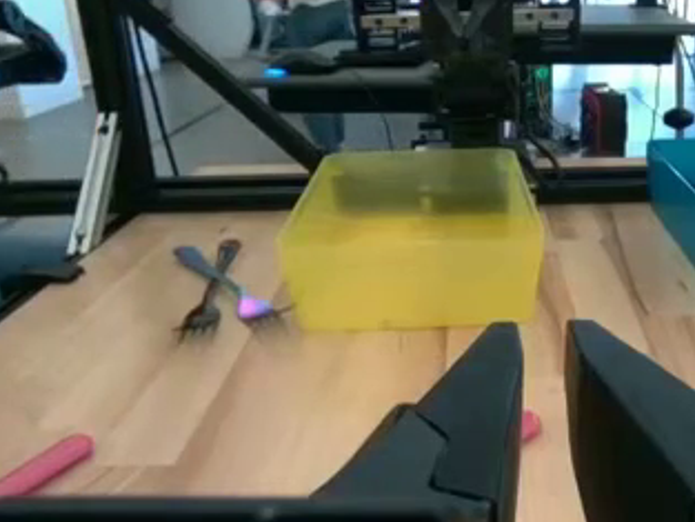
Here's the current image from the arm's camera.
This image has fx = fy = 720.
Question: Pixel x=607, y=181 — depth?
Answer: 0.736 meters

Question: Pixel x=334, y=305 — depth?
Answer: 0.507 meters

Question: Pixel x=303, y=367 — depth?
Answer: 0.480 meters

